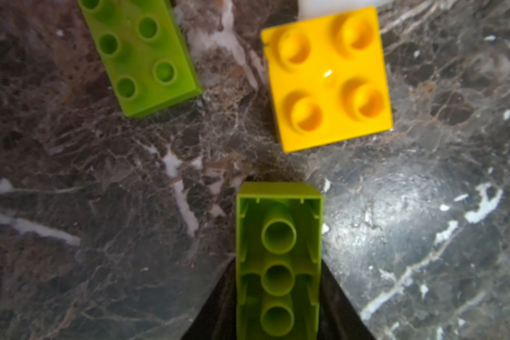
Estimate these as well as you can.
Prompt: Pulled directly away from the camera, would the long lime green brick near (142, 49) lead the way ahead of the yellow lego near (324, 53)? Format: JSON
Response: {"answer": "yes"}

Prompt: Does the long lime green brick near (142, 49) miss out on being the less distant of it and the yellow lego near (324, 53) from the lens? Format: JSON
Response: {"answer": "yes"}

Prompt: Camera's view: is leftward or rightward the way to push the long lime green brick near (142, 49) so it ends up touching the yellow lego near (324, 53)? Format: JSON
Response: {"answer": "rightward"}

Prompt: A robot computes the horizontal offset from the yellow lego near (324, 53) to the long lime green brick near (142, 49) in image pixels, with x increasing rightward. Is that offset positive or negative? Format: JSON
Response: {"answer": "negative"}

